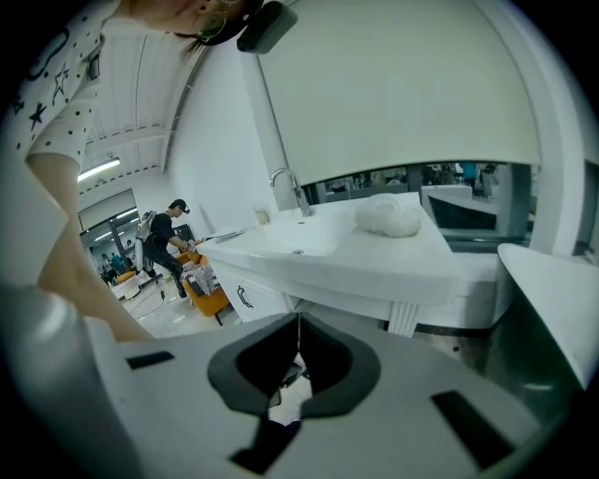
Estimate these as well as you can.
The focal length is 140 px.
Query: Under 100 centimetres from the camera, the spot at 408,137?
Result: yes
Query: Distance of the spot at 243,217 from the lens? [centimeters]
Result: It's roughly 118.6 centimetres from the lens.
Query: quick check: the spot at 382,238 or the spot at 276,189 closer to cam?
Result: That would be the spot at 382,238.
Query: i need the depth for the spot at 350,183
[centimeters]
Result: I'd estimate 130.5 centimetres.
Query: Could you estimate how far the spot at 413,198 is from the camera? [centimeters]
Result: The depth is 44.5 centimetres.
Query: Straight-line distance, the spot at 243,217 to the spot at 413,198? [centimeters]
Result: About 119.4 centimetres.
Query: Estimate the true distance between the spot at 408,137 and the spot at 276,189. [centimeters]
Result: Around 81.2 centimetres.
